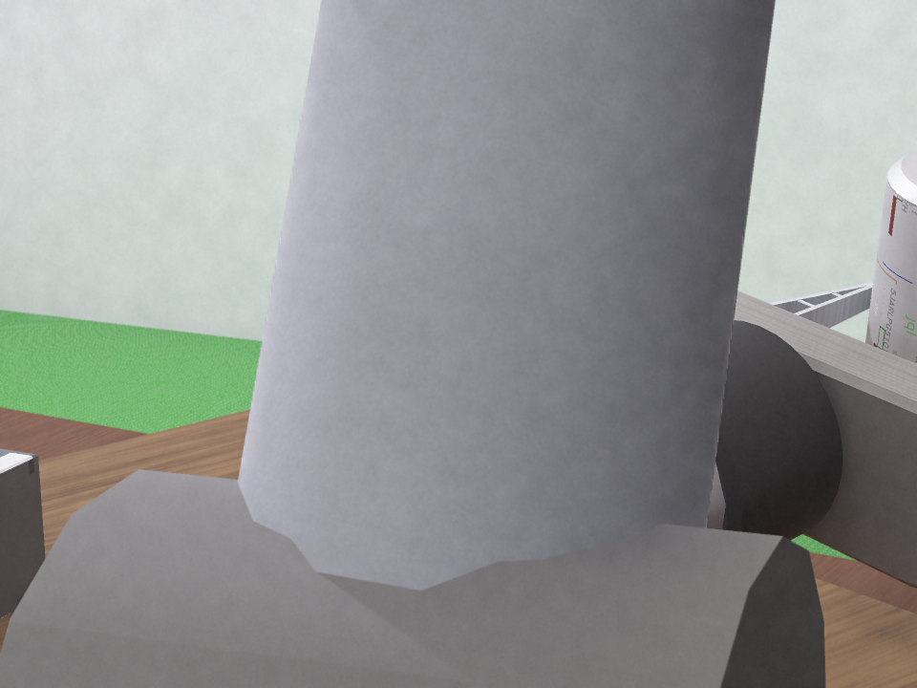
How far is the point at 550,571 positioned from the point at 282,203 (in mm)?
3845

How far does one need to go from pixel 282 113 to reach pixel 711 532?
3.804 meters

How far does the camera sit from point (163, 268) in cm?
425.5

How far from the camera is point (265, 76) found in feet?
13.304

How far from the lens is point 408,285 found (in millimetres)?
295

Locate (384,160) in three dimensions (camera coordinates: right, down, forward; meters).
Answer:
(-0.010, -0.024, 0.300)

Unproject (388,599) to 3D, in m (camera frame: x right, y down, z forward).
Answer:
(-0.009, 0.031, 0.283)

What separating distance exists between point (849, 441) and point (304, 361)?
419 millimetres

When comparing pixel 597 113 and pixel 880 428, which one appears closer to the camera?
pixel 597 113

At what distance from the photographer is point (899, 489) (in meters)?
0.688

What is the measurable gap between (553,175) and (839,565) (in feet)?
2.085

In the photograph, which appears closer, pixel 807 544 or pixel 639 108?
pixel 639 108

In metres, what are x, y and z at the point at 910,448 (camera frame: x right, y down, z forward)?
(0.133, 0.031, 0.680)

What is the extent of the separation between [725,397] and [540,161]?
1.259ft

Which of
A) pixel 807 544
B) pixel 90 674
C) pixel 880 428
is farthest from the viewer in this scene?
pixel 807 544

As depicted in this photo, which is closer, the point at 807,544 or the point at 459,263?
the point at 459,263

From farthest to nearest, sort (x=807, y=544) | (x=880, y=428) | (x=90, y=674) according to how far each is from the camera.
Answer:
1. (x=807, y=544)
2. (x=880, y=428)
3. (x=90, y=674)

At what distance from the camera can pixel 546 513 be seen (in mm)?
287

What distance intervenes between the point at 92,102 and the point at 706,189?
4015 mm

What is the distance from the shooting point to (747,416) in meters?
0.672

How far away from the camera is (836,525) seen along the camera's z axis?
0.710 metres

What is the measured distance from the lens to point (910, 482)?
0.684 m

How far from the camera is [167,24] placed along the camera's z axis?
4120mm
